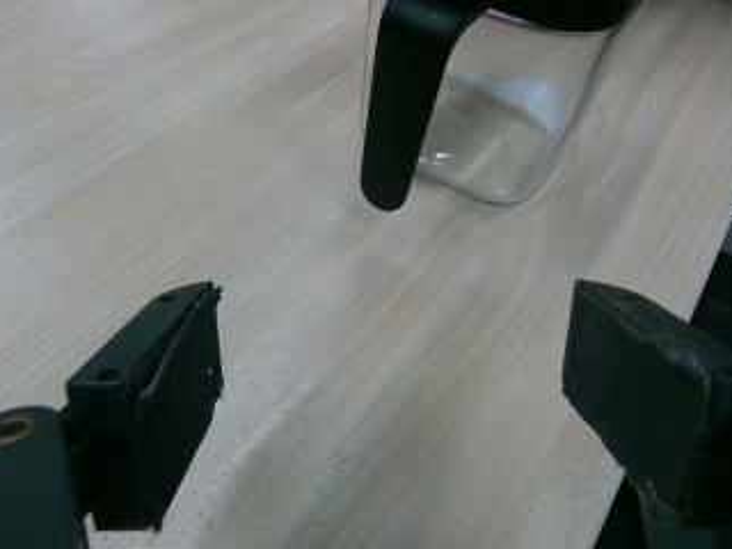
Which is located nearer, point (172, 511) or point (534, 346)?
point (172, 511)

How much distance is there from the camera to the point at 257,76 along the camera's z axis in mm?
218

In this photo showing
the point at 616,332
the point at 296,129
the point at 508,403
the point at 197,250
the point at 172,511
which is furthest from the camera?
the point at 296,129

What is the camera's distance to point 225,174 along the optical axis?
0.182 meters

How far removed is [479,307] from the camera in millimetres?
156

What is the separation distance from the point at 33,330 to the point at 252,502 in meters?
0.082

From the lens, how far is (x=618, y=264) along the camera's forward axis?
17.0 centimetres

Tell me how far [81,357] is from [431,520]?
0.342 ft

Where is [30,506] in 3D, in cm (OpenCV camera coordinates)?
(-3.4, 2.3, 4.9)

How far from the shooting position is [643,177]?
196mm

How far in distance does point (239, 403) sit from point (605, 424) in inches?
3.53

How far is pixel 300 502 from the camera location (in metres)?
0.120

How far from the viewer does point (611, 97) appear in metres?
0.226

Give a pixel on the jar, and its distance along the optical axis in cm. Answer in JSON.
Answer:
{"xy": [499, 113], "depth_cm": 14.8}

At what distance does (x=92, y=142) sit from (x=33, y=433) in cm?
15.9

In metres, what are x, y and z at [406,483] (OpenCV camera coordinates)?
(0.010, 0.053, 0.125)

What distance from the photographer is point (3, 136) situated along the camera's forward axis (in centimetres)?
18.6

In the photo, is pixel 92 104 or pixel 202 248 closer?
pixel 202 248
